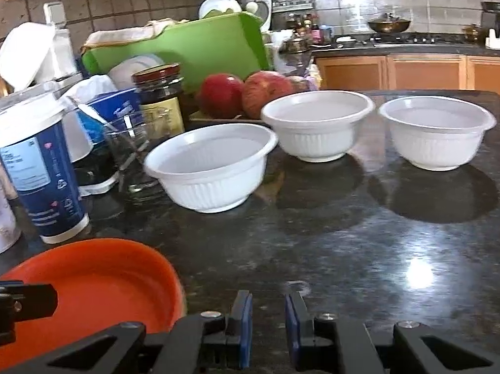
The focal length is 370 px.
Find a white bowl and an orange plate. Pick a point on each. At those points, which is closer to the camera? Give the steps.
White bowl: at (224, 176), depth ≈ 32.1 cm
Orange plate: at (106, 281), depth ≈ 27.9 cm
Comparison: 27.9 < 32.1
Closer: orange plate
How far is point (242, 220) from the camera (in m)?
0.351
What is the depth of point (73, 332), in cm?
23.5
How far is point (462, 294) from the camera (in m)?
0.226
